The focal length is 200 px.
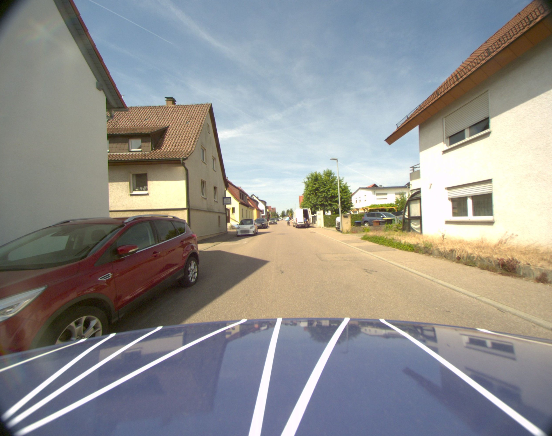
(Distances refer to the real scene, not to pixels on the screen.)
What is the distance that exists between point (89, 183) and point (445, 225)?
1237 centimetres

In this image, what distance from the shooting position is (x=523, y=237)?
5.06m

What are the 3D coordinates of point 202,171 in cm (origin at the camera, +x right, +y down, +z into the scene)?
(-546, -344, 1503)

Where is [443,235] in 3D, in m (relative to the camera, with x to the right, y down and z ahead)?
(6.58, 0.68, 7.69)

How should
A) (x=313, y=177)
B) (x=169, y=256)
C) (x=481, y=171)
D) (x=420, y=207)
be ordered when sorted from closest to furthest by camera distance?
(x=169, y=256) < (x=481, y=171) < (x=420, y=207) < (x=313, y=177)

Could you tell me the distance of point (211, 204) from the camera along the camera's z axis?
16570mm

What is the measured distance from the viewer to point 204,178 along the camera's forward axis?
50.2 feet

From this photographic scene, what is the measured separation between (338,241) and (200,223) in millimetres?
9453

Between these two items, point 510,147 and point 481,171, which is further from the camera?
point 481,171

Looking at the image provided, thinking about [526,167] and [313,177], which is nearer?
[526,167]

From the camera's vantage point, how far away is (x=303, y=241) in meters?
13.1

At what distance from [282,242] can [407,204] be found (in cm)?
746

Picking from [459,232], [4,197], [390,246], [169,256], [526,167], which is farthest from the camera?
[390,246]

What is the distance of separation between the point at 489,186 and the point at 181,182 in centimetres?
1376

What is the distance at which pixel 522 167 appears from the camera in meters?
5.04

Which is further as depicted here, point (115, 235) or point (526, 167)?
point (526, 167)

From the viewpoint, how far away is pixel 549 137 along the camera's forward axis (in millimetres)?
4518

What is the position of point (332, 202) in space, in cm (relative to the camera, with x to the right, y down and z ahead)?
(816, -226, 2843)

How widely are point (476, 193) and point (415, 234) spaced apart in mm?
3986

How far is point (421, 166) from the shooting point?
869 cm

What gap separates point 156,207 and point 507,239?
602 inches

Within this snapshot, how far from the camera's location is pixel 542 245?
469cm

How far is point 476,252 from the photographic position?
5728 millimetres
